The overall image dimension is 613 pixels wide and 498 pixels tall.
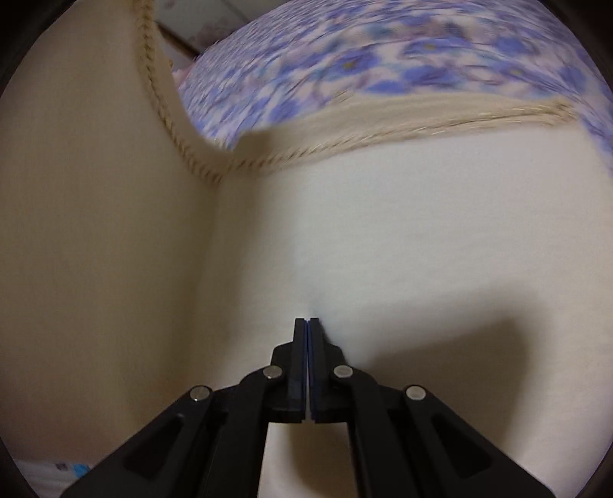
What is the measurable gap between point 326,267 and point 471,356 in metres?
0.092

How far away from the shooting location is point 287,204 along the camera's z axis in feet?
0.535

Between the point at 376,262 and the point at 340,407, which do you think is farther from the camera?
the point at 376,262

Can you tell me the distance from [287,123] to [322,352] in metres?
0.180

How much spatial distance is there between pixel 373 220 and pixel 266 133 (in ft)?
0.434

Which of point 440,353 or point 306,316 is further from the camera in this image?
point 306,316

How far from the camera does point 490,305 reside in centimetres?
8.4

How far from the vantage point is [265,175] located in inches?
7.19

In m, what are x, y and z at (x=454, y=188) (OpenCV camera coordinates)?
(0.079, -0.040, 0.104)

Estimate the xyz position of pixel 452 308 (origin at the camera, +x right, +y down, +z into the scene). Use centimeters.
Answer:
(6.8, 2.1, 9.5)

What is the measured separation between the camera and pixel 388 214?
124mm

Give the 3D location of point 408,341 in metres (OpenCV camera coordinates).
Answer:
(0.048, 0.037, 0.101)

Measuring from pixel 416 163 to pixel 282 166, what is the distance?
10.3 centimetres

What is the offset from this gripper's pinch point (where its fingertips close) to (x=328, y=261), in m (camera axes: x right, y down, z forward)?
(0.011, -0.038, 0.006)

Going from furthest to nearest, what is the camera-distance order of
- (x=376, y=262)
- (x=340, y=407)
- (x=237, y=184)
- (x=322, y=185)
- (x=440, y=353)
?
(x=237, y=184) > (x=322, y=185) > (x=376, y=262) > (x=440, y=353) > (x=340, y=407)

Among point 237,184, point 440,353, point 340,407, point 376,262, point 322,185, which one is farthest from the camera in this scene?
point 237,184

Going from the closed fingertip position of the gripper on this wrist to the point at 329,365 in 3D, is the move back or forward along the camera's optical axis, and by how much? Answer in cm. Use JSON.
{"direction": "back", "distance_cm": 4.4}

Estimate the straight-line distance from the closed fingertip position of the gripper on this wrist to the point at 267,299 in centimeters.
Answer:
3.3

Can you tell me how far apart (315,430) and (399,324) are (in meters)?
0.070

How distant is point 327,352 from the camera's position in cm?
9.4

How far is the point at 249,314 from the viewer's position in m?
0.144

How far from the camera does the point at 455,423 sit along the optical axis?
0.157 feet

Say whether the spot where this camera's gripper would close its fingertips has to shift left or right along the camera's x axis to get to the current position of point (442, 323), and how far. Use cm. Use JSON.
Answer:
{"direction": "right", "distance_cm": 6.2}

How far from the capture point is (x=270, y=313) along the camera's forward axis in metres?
0.139

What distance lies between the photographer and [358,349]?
0.110 m

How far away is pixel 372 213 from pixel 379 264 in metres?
0.030
